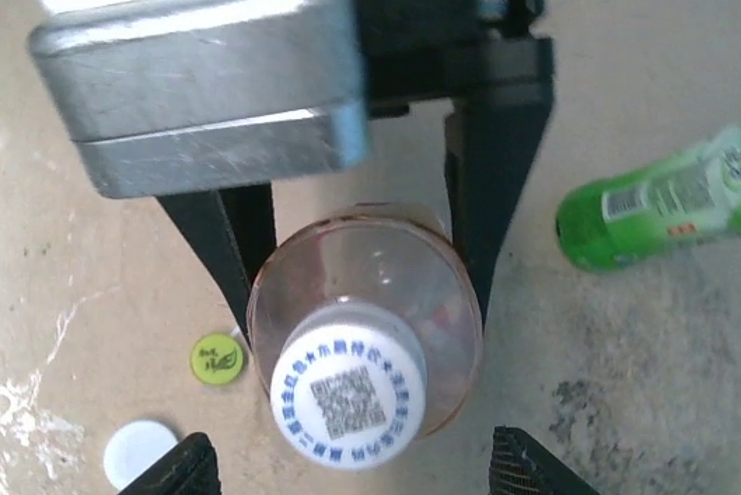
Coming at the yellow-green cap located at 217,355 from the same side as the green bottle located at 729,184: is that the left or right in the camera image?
Right.
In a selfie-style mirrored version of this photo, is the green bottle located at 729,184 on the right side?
No.
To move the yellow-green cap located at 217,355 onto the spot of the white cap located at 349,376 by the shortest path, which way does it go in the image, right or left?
Right.
